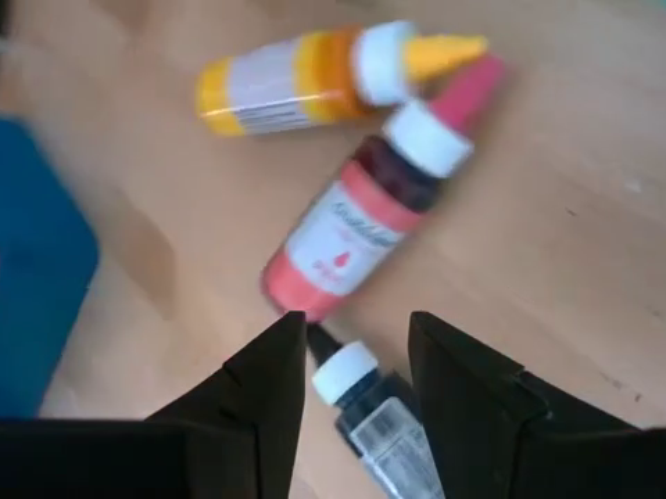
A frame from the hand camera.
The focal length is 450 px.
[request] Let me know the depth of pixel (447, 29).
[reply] 168 mm.
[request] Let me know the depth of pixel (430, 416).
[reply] 90 mm.
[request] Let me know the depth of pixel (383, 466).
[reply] 163 mm.
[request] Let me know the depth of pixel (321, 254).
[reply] 170 mm.
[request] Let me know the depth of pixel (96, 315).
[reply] 327 mm.
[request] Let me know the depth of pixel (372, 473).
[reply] 167 mm.
